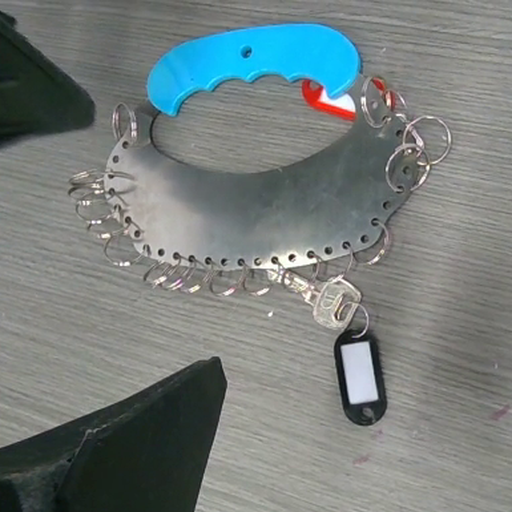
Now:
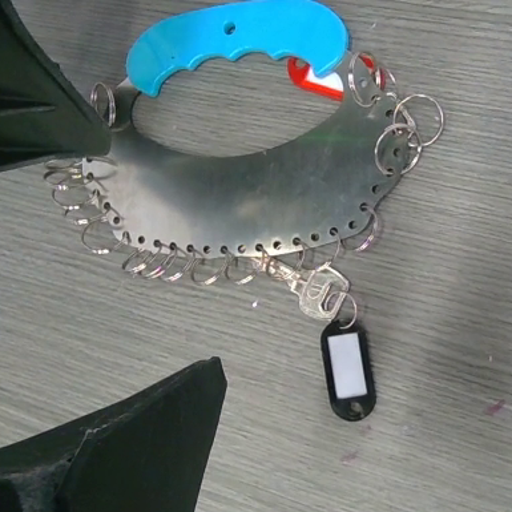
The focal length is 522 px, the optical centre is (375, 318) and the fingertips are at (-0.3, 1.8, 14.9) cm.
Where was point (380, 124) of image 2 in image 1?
[390, 144]
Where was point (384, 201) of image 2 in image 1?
[395, 216]
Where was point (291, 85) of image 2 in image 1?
[306, 106]
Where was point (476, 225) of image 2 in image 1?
[482, 239]
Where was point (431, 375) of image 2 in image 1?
[439, 382]
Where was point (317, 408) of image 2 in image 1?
[330, 414]
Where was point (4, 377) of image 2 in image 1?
[28, 383]
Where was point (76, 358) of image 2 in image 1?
[98, 365]
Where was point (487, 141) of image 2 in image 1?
[492, 160]
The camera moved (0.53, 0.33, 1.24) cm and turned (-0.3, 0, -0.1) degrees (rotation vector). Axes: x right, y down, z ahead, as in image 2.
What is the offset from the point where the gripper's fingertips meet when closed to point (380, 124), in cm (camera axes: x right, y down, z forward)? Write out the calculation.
Same point in image 1: (390, 144)
Lens distortion: small
Without the rotation = (390, 144) rotated by (0.3, 0, 0.1) degrees = (390, 141)
Shift in y = 141 − 124 = 17 px
Pixels from centre = 141 − 318 = -177 px
Depth = (focal length × move down − pixels from centre × move ahead) / shift = (522 × 0.33 − (-177) × 1.24) / 17 = (172.26 − (-219.48)) / 17 = 391.74 / 17 = 23.0 cm
Right of the camera = (x − centre x) × depth / focal length = (380 − 375) × 23.0 / 522 = 0.2 cm
Down from the camera = (y − centre y) × depth / focal length = (124 − 318) × 23.0 / 522 = -8.5 cm
Offset = (right, down, depth) − fingertips = (0.2, -8.5, 23.0) − (-0.3, 1.8, 14.9) = (0.5, -10.3, 8.1) cm
Between the fingers? no
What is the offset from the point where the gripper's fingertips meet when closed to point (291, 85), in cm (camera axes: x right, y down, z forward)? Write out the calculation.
Same point in image 1: (306, 106)
Lens distortion: small
Without the rotation = (306, 106) rotated by (0.3, 0, 0.1) degrees = (306, 103)
Shift in y = 103 − 85 = 18 px
Pixels from centre = 103 − 318 = -215 px
Depth = (focal length × move down − pixels from centre × move ahead) / shift = (522 × 0.33 − (-215) × 1.24) / 18 = (172.26 − (-266.6)) / 18 = 438.86 / 18 = 24.4 cm
Right of the camera = (x − centre x) × depth / focal length = (291 − 375) × 24.4 / 522 = -3.9 cm
Down from the camera = (y − centre y) × depth / focal length = (85 − 318) × 24.4 / 522 = -10.9 cm
Offset = (right, down, depth) − fingertips = (-3.9, -10.9, 24.4) − (-0.3, 1.8, 14.9) = (-3.6, -12.7, 9.5) cm
Between the fingers? no
